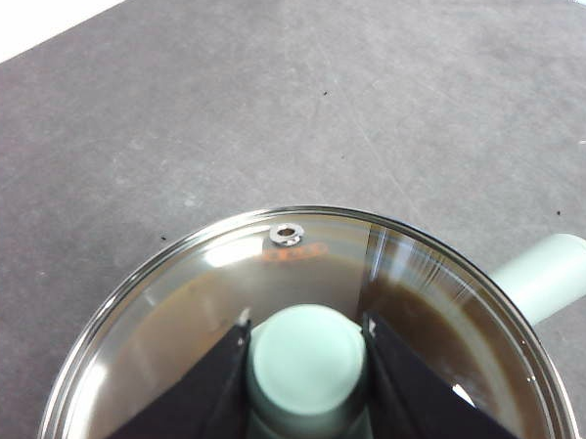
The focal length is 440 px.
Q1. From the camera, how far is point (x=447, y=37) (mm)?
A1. About 524 millimetres.

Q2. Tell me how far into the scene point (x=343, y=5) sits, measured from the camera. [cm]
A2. Estimated at 55.9 centimetres.

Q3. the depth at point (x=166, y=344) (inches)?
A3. Depth: 6.1 inches.

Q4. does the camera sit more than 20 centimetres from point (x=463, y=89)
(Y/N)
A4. Y

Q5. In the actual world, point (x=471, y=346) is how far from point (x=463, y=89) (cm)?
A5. Just about 38.0 centimetres.

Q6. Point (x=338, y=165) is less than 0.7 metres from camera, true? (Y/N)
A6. Y

